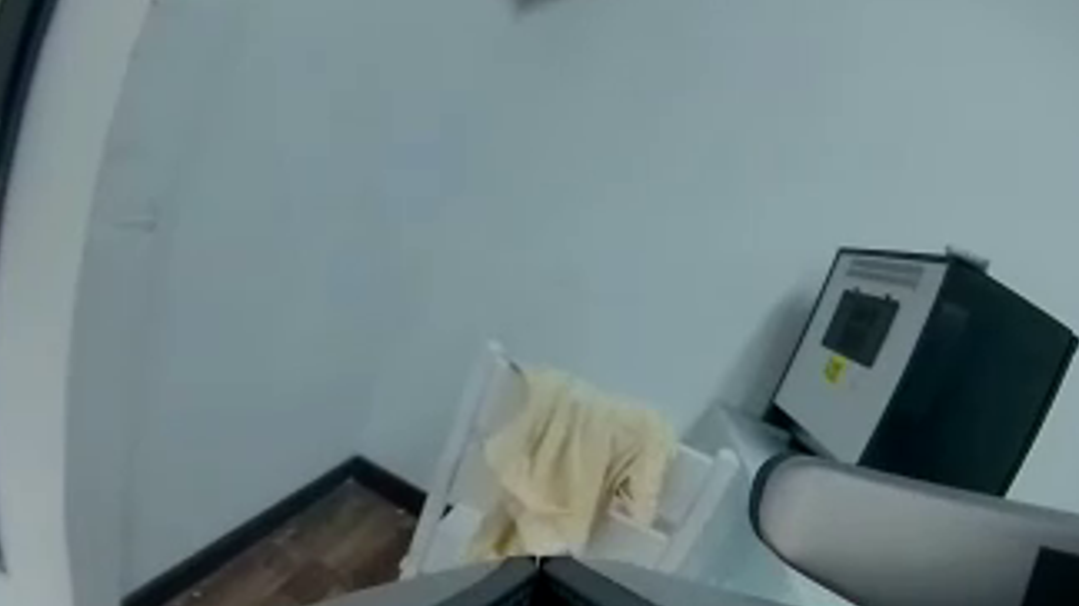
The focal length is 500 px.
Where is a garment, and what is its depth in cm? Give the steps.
Position in the image: (581, 454)
Opposite edges: (489, 461), (661, 484)
Size in the image = sqrt((661 - 489)^2 + (484 - 461)^2) = 174 px
Physical size ≈ 20.6 cm
Distance from the camera = focal length * physical size / size in the image = 500 * 20.6 / 174 = 59.2 cm
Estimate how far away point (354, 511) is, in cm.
147.2
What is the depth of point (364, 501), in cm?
153.4
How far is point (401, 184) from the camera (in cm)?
118.3
